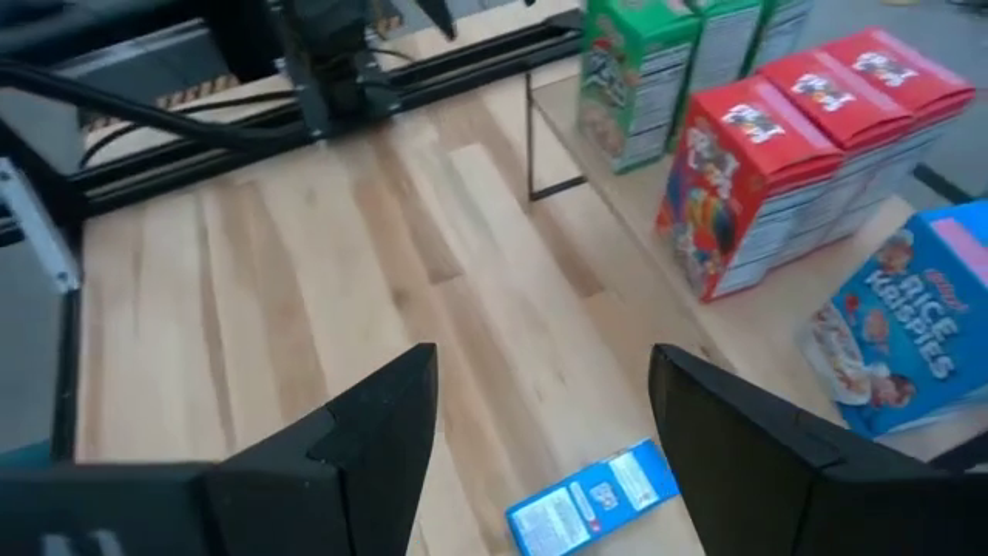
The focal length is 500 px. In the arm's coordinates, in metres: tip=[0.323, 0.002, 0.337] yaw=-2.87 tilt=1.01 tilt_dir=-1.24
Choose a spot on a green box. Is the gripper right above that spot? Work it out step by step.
Green box: pixel (788, 33)
Going straight down, the gripper lands: below the picture
Offset right in the picture ≈ 0.191 m
Offset up in the picture ≈ 0.310 m
Picture right, in the arm's axes = (cos(yaw), sin(yaw)) = (cos(-2.87), sin(-2.87)) = (-0.963, -0.268)
Picture up, in the arm's axes = (-sin(yaw), cos(yaw)) = (0.268, -0.963)
Move = offset right × picture right + offset up × picture up = 0.191 × (-0.963, -0.268) + 0.310 × (0.268, -0.963) = (-0.101, -0.350) m
New position = tip + move = (0.323, 0.002) + (-0.101, -0.350) = (0.222, -0.348) m
Distance to move = √((-0.101)² + (-0.350)²) = 0.364 m
Lined up (within 0.02 m)? 0.364 ≥ 0.02, so no
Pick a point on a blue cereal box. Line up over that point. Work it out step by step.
Blue cereal box: pixel (893, 339)
Going straight down, the gripper lands: below the picture
Offset right in the picture ≈ 0.173 m
Offset up in the picture ≈ 0.073 m
Picture right, in the arm's axes = (cos(yaw), sin(yaw)) = (cos(-2.87), sin(-2.87)) = (-0.963, -0.268)
Picture up, in the arm's axes = (-sin(yaw), cos(yaw)) = (0.268, -0.963)
Move = offset right × picture right + offset up × picture up = 0.173 × (-0.963, -0.268) + 0.073 × (0.268, -0.963) = (-0.147, -0.117) m
New position = tip + move = (0.323, 0.002) + (-0.147, -0.117) = (0.176, -0.115) m
Distance to move = √((-0.147)² + (-0.117)²) = 0.188 m
Lined up already (within 0.02 m)? 0.188 ≥ 0.02, so no
